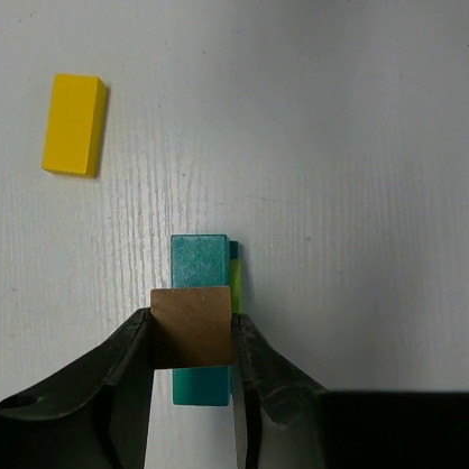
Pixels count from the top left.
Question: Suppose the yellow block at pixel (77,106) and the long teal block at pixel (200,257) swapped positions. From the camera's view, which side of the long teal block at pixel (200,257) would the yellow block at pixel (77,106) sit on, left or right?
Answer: right

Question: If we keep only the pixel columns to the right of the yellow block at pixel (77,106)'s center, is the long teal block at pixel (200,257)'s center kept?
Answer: yes

